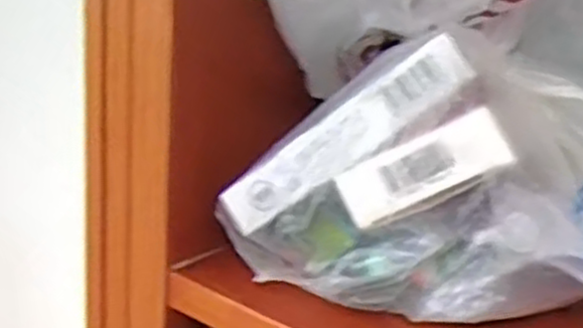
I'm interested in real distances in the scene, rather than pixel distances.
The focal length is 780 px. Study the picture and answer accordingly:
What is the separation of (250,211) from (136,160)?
0.07 metres

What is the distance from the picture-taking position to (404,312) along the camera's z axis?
345 mm

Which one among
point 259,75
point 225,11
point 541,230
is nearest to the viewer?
point 541,230

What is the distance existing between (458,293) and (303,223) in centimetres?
7.3

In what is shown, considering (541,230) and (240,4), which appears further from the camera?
(240,4)

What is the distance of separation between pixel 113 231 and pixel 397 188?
157 mm

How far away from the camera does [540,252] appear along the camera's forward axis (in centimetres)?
31.9

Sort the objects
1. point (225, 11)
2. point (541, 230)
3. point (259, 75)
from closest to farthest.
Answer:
point (541, 230) → point (225, 11) → point (259, 75)

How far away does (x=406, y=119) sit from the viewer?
0.33m

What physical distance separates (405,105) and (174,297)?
0.491 feet

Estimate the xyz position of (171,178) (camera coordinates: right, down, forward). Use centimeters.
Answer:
(-5.9, 0.7, 37.9)

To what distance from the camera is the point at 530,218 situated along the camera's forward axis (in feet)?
1.02

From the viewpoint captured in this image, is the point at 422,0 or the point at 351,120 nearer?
the point at 351,120

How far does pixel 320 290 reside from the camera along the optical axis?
351 millimetres

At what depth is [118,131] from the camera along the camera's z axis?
38.8 cm

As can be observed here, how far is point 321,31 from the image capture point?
0.38 m

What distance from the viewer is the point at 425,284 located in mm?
345

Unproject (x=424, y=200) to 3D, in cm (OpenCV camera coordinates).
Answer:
(5.7, 1.6, 33.6)

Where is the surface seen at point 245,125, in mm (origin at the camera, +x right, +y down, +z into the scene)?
(-24, -20, 404)

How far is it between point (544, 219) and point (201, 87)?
0.17 m

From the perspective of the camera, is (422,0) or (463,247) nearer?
(463,247)

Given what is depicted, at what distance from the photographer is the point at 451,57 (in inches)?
12.81
